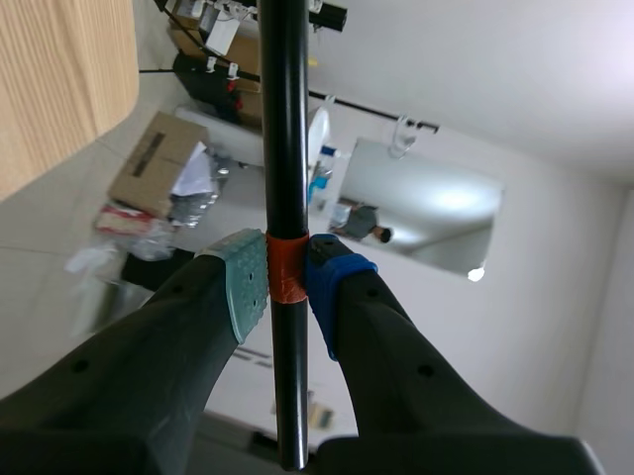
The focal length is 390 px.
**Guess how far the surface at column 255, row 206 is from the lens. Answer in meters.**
It's 2.29 m away.

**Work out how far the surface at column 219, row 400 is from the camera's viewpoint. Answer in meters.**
Depth: 2.46 m.

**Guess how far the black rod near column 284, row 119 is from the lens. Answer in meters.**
It's about 0.10 m away.

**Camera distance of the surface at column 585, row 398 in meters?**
I'd estimate 2.12 m.

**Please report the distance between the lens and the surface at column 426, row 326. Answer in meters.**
Estimated at 2.21 m.

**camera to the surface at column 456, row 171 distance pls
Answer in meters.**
I'd say 2.28 m.

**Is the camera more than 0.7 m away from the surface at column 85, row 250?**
Yes.

